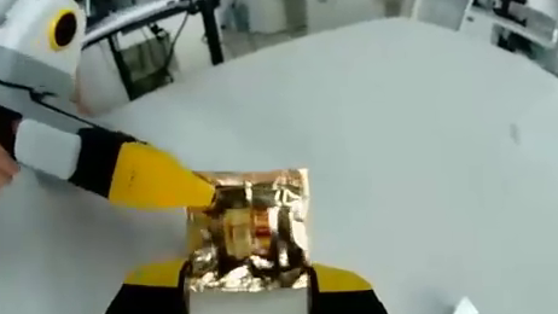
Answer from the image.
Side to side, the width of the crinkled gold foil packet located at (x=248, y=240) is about 5.7cm.
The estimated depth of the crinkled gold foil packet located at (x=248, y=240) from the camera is 11.4cm.
